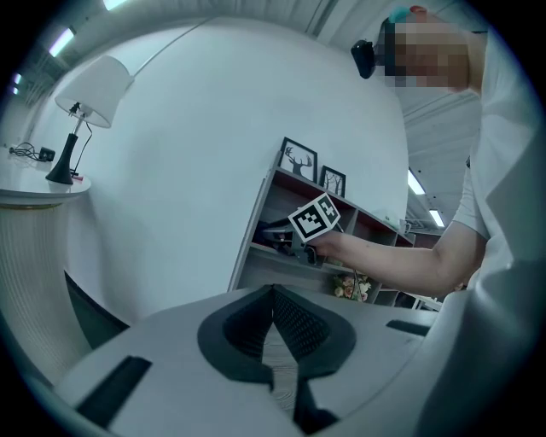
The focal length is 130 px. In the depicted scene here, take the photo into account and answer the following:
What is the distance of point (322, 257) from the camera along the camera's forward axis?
304mm

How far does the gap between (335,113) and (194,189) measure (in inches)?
30.45

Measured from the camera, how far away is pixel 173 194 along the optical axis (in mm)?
406

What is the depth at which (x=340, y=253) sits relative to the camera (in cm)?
27.1

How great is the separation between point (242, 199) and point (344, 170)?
0.475m

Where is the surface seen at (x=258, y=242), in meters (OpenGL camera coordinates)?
(-0.044, -0.067, -0.362)

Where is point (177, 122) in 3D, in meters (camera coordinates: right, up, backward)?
(-0.399, 0.407, -0.386)

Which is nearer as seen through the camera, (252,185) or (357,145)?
(252,185)

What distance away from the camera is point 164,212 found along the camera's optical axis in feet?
1.315

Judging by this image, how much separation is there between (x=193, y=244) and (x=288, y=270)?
380mm

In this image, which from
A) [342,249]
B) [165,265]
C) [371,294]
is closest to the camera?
[342,249]

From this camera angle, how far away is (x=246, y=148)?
0.450m

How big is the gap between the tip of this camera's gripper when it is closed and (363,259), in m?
0.236

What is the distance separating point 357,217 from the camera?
0.481 metres

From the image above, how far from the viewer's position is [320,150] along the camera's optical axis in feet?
1.665

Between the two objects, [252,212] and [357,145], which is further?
[357,145]

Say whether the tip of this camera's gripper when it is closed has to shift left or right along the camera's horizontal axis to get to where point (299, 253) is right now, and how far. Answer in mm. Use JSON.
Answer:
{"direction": "right", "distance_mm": 55}

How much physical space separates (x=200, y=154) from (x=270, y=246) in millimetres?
422

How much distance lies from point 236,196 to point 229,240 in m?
0.160

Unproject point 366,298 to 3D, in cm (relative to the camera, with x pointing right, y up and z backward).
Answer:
(37.4, -31.8, -40.1)

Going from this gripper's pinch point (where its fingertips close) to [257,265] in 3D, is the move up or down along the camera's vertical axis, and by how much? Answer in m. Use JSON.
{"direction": "down", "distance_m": 0.122}

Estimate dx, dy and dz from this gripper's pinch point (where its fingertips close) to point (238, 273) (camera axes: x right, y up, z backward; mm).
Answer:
(-102, -93, -216)

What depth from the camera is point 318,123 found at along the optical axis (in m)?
0.505

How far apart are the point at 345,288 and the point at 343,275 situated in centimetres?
5.8

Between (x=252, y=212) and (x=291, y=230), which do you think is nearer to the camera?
(x=291, y=230)

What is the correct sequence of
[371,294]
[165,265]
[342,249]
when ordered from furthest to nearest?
[371,294] → [165,265] → [342,249]

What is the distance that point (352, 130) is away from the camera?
545 millimetres
